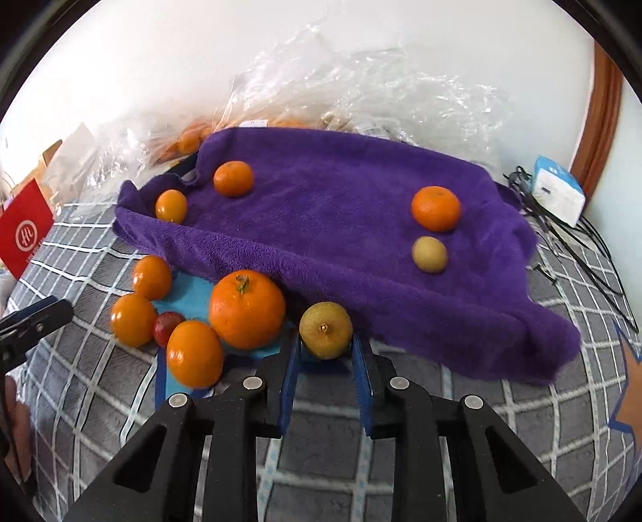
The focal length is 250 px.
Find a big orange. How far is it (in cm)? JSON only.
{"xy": [246, 308], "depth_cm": 11.1}
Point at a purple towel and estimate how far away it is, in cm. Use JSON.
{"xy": [321, 225], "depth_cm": 19.0}
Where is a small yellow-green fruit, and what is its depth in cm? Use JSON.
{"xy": [326, 330], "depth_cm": 10.9}
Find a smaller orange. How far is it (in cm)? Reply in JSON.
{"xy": [194, 353], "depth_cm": 10.2}
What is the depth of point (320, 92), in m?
0.301
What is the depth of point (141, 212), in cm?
18.1
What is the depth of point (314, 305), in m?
0.119
